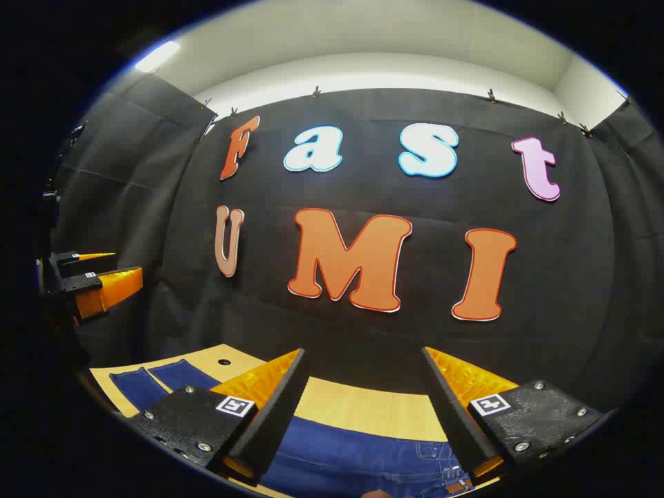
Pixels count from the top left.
The table at (366, 408) is at a depth of 520 mm.
Of pixel (228, 334) and pixel (445, 207), the camera is closer to pixel (445, 207).
By my estimate, pixel (512, 296) is 494 mm from the camera.
